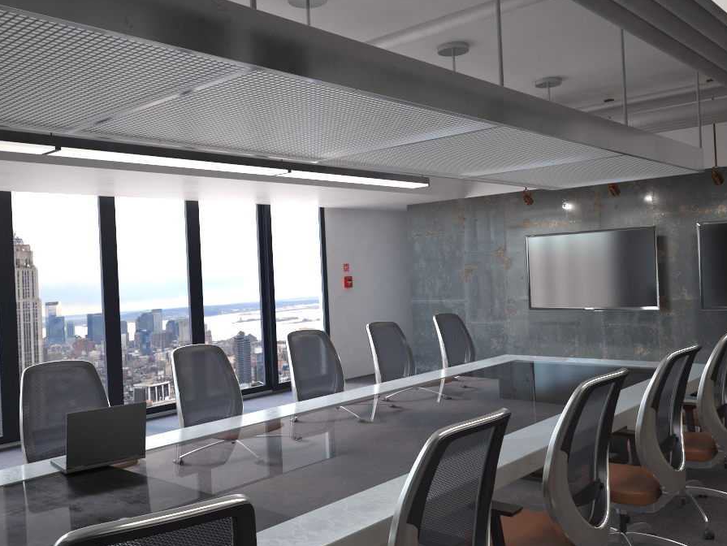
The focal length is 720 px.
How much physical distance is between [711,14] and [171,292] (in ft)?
21.5

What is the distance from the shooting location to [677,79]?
7.19m

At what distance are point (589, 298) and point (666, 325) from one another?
0.90m

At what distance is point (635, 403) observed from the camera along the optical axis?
167 inches

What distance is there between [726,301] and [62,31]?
7.46 m

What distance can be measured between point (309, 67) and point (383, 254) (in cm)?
899

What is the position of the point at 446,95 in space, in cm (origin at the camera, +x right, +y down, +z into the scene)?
(37, -79, 323)

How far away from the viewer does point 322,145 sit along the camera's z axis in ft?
13.3

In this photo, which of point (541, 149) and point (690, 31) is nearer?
point (690, 31)

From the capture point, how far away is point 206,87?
270 centimetres

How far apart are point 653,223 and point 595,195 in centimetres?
76

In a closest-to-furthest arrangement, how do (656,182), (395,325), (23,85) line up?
(23,85) → (395,325) → (656,182)

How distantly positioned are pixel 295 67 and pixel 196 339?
6762 millimetres

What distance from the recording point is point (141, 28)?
2.06 metres

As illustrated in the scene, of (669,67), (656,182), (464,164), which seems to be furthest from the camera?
(656,182)

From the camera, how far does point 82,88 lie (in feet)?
8.62

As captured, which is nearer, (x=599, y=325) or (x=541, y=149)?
(x=541, y=149)

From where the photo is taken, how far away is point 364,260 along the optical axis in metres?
11.2

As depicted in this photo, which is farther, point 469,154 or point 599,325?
point 599,325

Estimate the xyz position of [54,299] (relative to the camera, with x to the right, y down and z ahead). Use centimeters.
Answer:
(-325, 28, 752)

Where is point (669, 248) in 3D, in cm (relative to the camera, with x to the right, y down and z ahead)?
(345, -28, 820)

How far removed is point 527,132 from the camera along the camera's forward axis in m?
3.98

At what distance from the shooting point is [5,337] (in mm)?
7114
